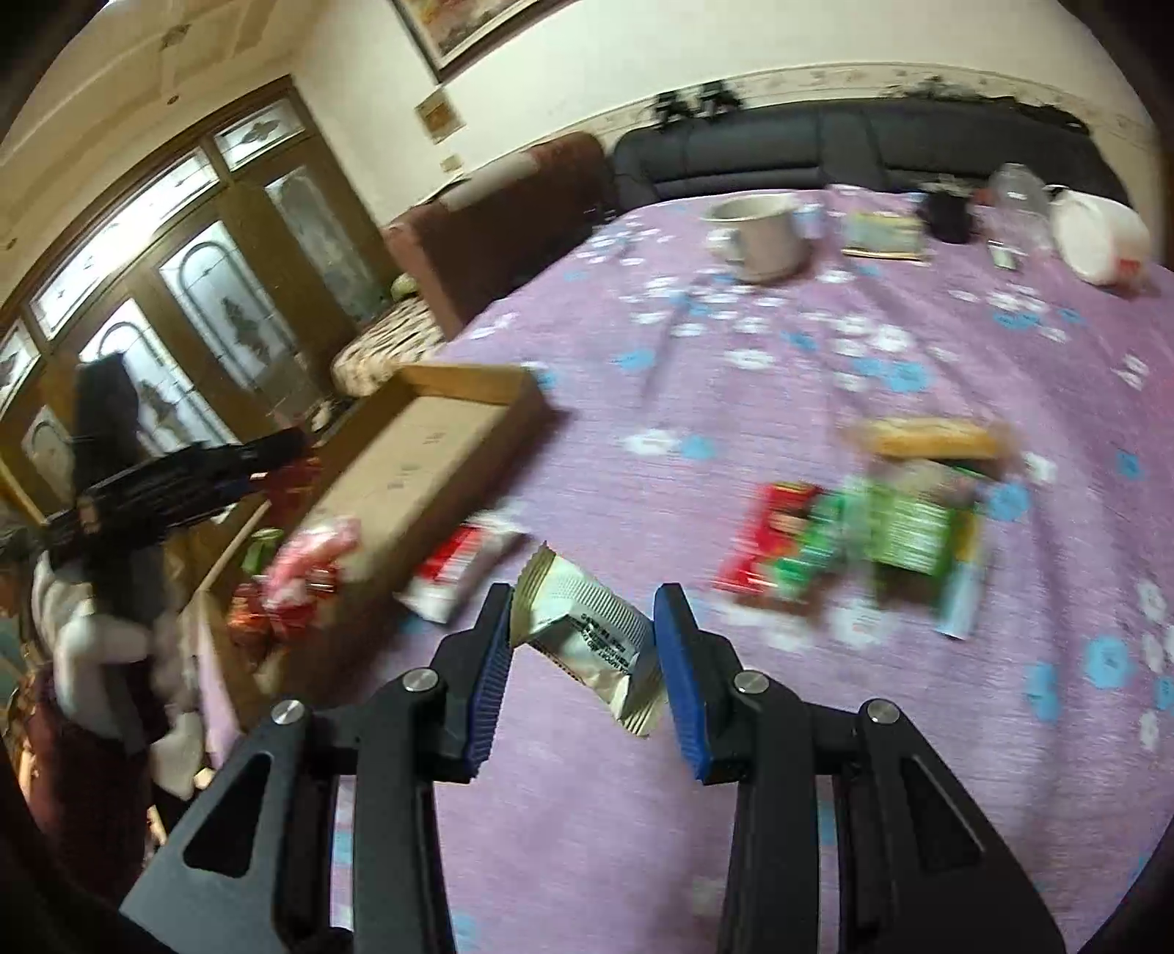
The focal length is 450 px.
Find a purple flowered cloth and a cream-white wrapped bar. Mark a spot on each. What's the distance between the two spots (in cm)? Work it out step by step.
Purple flowered cloth: at (612, 832), depth ≈ 12.5 cm
Cream-white wrapped bar: at (588, 635), depth ≈ 11.4 cm
Gap in the image plane ≈ 8.4 cm
Depth gap = 12.5 - 11.4 = 1.1 cm
Distance = sqrt(gap in the image plane^2 + depth gap^2) = sqrt(8.4^2 + 1.1^2) = 8.5 cm
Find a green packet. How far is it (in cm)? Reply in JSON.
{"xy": [910, 529], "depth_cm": 12.6}
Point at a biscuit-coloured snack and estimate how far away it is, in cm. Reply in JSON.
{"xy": [932, 441], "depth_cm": 15.4}
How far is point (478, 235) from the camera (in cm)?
126.0
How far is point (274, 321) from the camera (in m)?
2.323
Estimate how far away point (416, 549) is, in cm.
24.4
